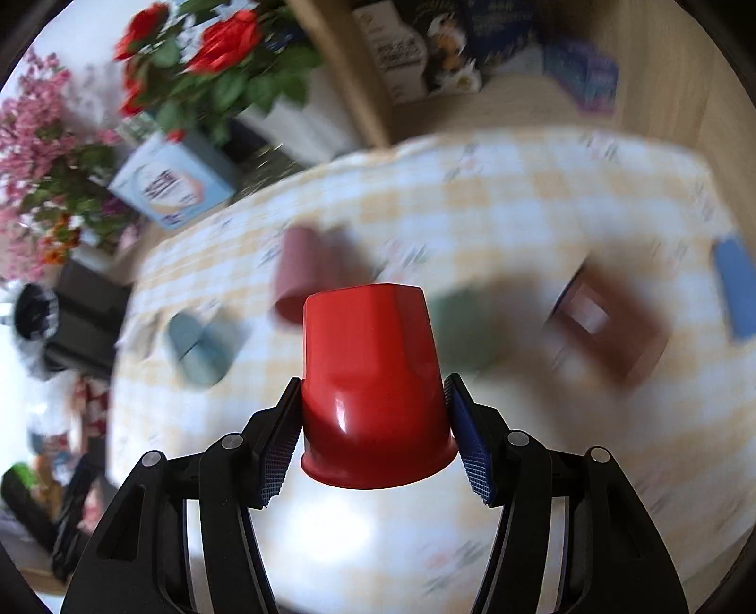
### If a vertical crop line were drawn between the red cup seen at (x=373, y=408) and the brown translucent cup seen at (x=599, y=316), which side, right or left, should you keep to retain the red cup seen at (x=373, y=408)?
left

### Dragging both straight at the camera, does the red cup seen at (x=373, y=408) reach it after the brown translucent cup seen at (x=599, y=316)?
no

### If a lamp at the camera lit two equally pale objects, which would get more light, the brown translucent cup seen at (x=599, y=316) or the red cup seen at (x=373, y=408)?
the red cup

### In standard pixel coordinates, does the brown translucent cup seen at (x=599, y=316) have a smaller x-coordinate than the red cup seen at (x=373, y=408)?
no

